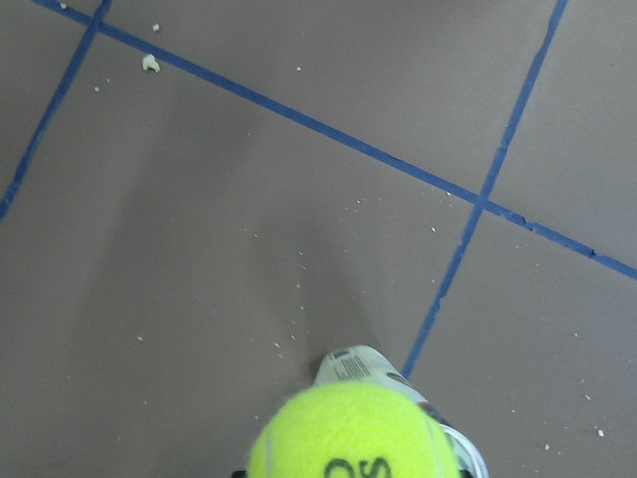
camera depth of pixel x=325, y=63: 17 inches.
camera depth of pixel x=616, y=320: 18 inches.
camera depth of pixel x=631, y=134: 18 inches.
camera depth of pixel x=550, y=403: 18 inches.
